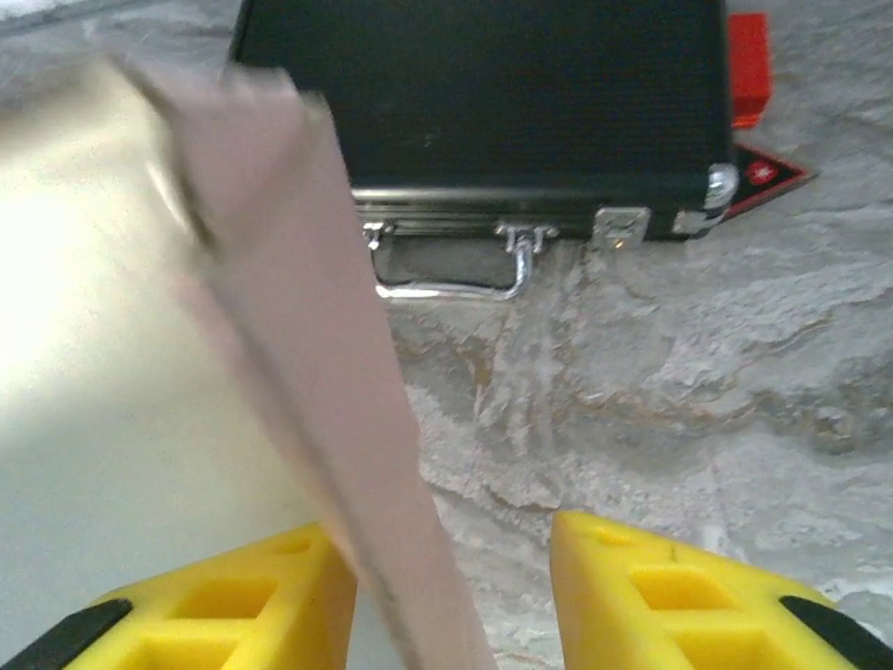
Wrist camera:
[request] Point to the black hard case.
[reply] <487, 98>
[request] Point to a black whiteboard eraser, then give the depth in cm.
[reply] This image doesn't seem to have a black whiteboard eraser in it.
